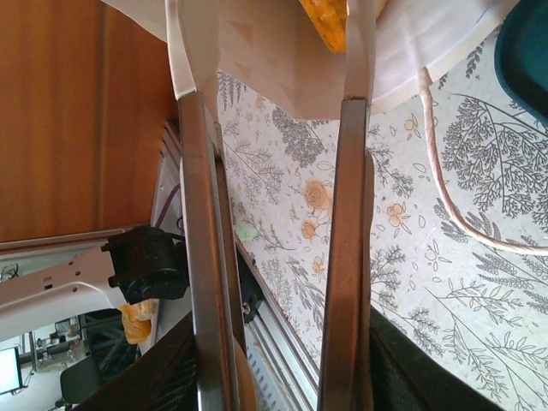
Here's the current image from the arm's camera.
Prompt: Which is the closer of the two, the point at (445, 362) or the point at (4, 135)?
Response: The point at (445, 362)

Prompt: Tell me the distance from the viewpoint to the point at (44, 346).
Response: 2977 mm

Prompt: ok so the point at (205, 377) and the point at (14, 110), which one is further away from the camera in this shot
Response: The point at (14, 110)

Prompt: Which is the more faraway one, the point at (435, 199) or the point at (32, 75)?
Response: The point at (32, 75)

